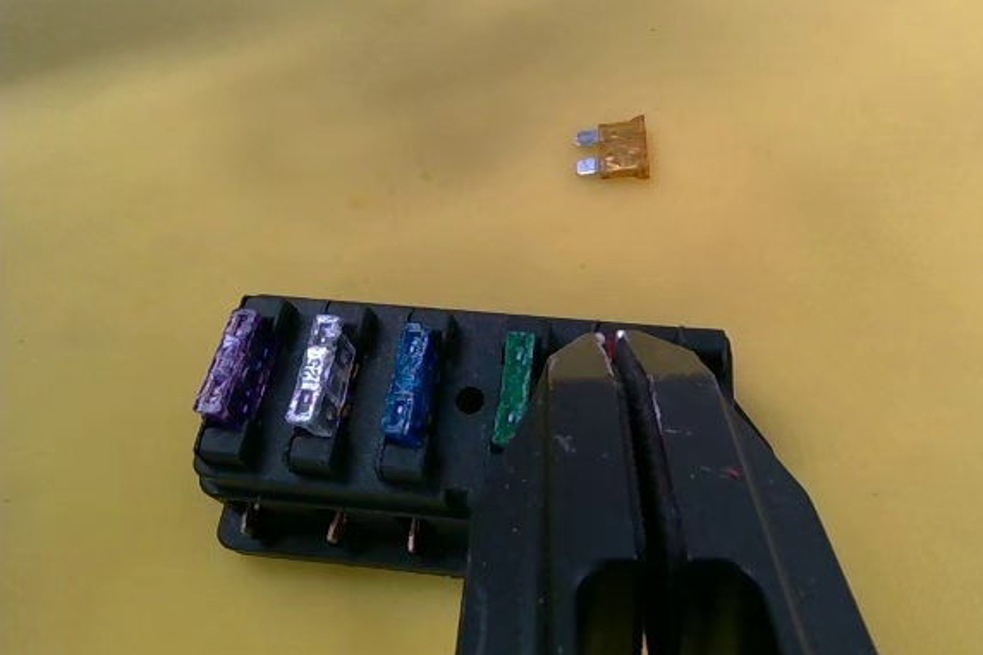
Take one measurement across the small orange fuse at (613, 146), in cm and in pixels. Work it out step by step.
True size ≈ 1.7 cm
Opposite edges: (581, 146), (647, 146)
Apparent size = 647 - 581 = 66 px
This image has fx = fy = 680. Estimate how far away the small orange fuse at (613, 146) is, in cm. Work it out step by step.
Distance = focal length · true size / apparent size = 680 · 1.7 / 66 = 17.5 cm
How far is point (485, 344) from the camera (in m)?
0.128
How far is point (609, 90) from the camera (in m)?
0.186
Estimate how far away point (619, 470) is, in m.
0.063
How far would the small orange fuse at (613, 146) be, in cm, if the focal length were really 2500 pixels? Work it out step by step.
Distance = focal length · true size / apparent size = 2500 · 1.7 / 66 = 64.4 cm
